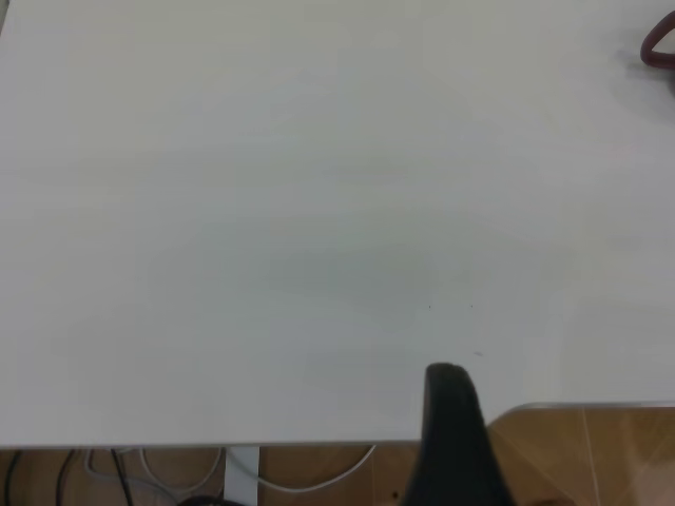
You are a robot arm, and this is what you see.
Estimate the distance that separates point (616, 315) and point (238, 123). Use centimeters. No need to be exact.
Approximately 34 cm.
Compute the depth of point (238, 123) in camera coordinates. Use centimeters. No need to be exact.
It's 56 cm away.
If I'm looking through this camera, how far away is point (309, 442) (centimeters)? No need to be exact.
Depth: 45 cm.
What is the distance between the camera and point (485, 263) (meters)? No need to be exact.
The depth is 0.50 m.
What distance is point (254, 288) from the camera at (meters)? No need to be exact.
It's roughly 0.50 m from the lens.
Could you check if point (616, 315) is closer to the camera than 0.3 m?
No.
